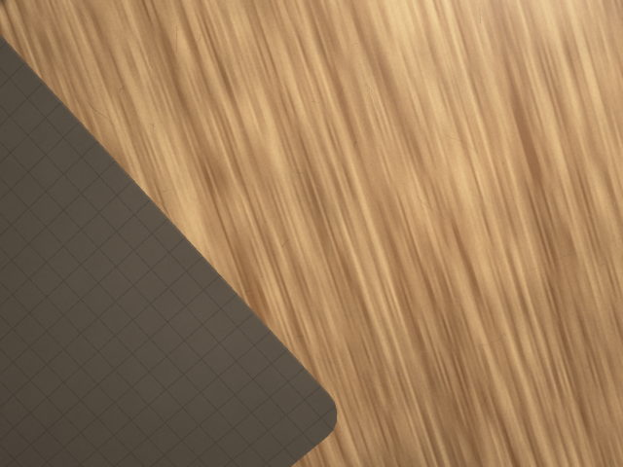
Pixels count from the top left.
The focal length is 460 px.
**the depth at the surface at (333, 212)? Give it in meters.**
around 0.176 meters

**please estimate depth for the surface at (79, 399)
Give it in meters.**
around 0.185 meters

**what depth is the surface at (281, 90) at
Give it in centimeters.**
around 17.2 centimeters

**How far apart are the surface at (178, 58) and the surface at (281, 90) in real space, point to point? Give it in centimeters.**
around 4.0 centimeters

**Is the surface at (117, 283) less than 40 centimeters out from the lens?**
yes

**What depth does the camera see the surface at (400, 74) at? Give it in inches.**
around 6.7 inches

